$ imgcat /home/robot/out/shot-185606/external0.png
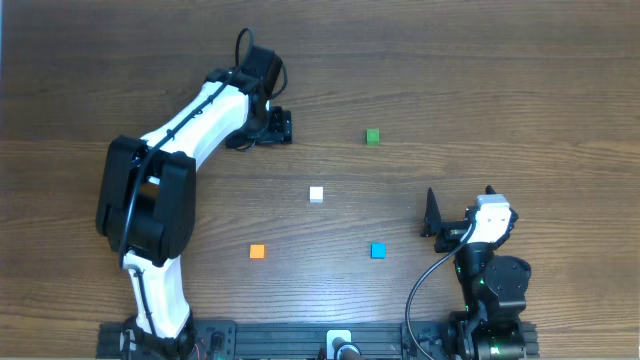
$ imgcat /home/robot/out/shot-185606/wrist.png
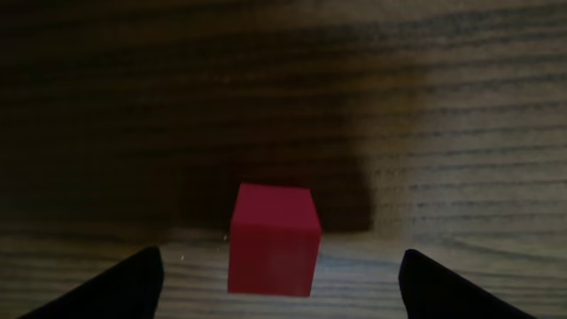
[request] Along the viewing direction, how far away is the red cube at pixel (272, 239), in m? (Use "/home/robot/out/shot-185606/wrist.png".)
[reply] 0.078 metres
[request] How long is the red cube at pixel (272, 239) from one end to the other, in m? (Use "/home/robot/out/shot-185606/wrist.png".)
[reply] 0.036 metres
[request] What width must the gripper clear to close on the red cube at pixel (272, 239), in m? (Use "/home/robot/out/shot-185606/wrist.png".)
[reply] 0.025 metres
